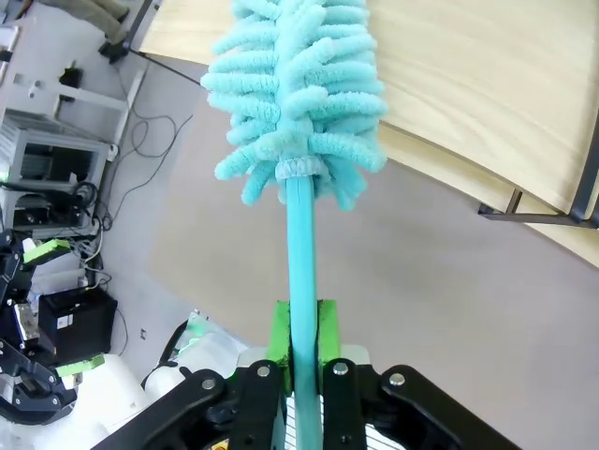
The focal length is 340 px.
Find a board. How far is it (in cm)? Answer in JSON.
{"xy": [487, 94], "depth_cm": 19.0}
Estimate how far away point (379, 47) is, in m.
0.21
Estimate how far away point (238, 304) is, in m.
0.66
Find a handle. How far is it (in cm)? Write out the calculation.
Pixel: (301, 254)
Endpoints: (289, 314), (316, 313)
Span in the image = sqrt((316 - 289)^2 + (314 - 313)^2) = 27 px
Actual span ≈ 1.1 cm
Distance from the camera = focal length * actual span / span in the image = 340 * 1.1 / 27 = 13.9 cm
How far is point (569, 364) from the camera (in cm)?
44.9
